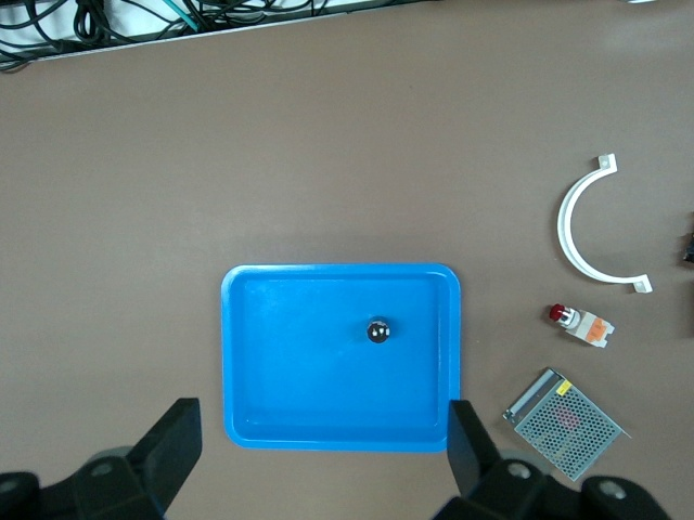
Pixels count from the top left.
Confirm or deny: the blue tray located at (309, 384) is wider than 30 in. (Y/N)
N
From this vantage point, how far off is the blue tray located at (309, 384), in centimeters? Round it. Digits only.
62
